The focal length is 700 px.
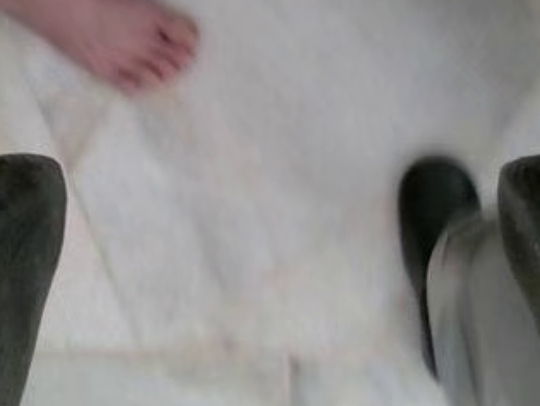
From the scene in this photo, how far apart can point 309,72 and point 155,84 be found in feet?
0.485

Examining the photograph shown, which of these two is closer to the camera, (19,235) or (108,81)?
(19,235)

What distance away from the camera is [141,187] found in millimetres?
673

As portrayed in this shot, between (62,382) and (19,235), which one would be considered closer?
(19,235)

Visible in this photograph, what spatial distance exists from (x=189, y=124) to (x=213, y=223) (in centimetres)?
9.8

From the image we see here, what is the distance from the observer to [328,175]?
0.647 metres

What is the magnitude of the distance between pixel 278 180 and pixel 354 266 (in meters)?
0.103

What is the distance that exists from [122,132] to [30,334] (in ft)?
1.980

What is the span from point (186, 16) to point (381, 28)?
0.621 ft

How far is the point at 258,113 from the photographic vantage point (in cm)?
65.7

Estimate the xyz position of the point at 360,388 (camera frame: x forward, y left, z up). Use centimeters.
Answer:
(64.2, -7.9, -16.1)

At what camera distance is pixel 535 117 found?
24.44 inches

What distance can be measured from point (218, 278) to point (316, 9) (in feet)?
0.881

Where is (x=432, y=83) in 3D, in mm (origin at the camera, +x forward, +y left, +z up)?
(634, -146, 109)

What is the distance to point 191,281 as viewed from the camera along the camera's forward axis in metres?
0.663

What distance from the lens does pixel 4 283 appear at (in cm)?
7.6

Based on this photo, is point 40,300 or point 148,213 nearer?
point 40,300

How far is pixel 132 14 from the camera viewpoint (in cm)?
65.0

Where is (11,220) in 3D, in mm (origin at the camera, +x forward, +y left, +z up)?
(78, 29, -2)

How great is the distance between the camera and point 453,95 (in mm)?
631

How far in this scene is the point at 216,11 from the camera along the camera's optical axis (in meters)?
0.665
